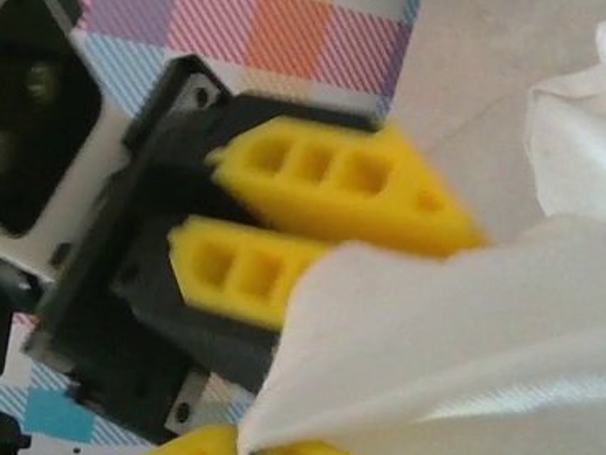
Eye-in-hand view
Find the depth of the t-shirt @ <575, 363>. Answer: 9.8 centimetres
What's the front-to-back distance from point <500, 444> to point <240, 333>, relative to the camera? Answer: 2.6 centimetres
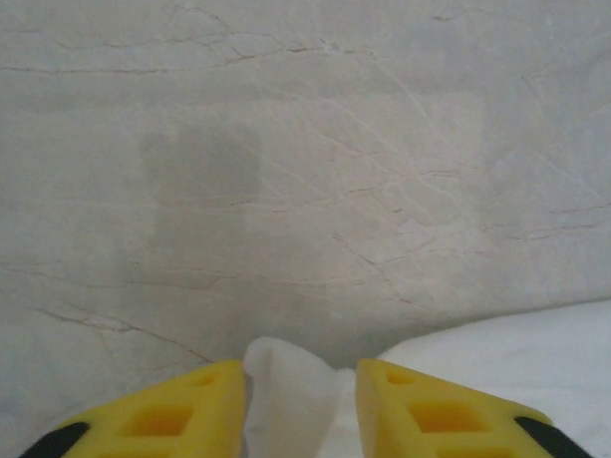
Find the depth of point <435, 216>. Answer: 12.6 centimetres
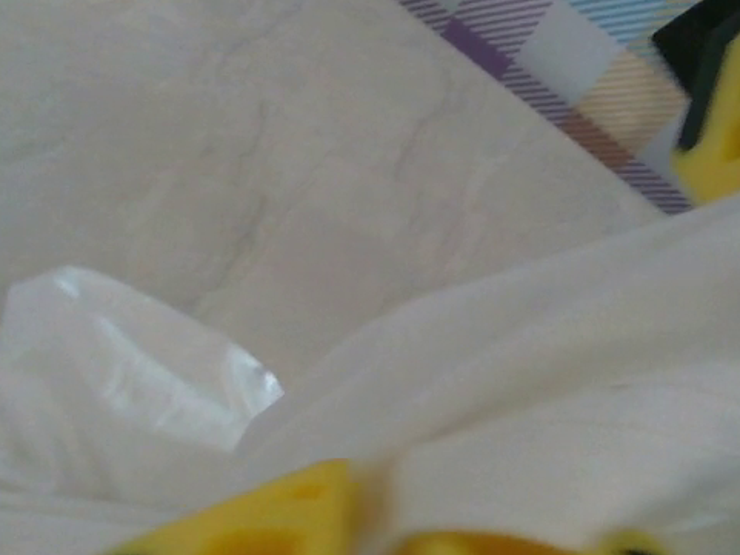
Find the depth of the white t-shirt @ <583, 354>. Answer: 8.0 centimetres
